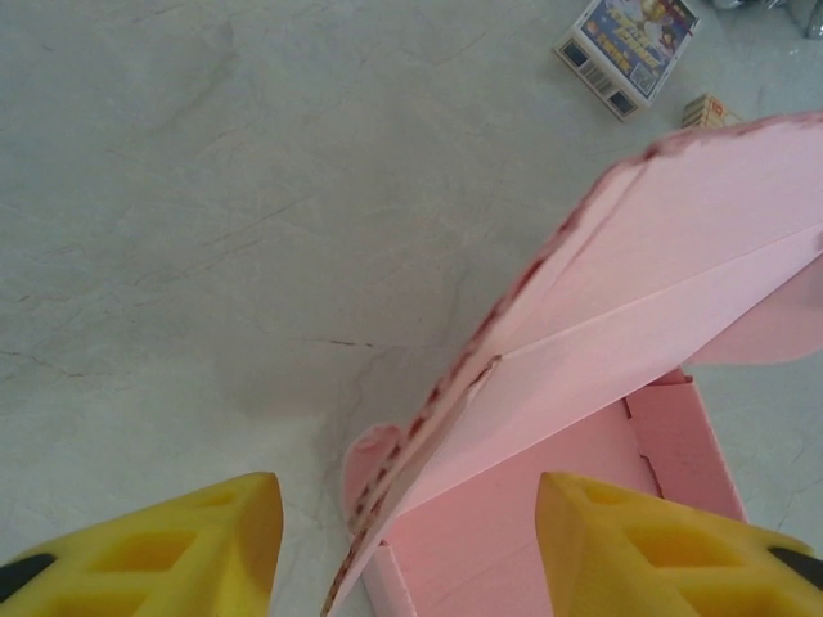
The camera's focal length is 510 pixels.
Query: In standard image coordinates, is the x value of the small printed carton @ (628,52) less than half the image width?
1) yes 2) no
Result: 2) no
Query: If the arm jogs its gripper a bit to the right in the camera image, does that move it toward or away from the small wooden block @ (711,112)?
1) toward 2) away from
Result: 1) toward
Query: If someone blew on the small printed carton @ (628,52) from the side facing the middle of the photo, which way would it drift in the image, left or right?
1) right 2) left
Result: 1) right
